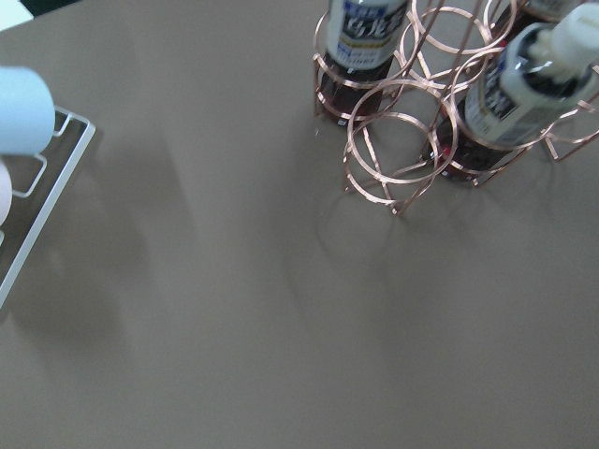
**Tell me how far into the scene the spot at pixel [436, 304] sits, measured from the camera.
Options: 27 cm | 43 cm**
43 cm

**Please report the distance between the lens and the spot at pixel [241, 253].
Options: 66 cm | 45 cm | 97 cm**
45 cm

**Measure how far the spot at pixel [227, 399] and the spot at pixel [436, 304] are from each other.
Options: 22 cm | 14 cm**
22 cm

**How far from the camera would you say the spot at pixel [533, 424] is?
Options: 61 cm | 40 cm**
40 cm

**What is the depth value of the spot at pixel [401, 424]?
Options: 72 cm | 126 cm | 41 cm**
41 cm

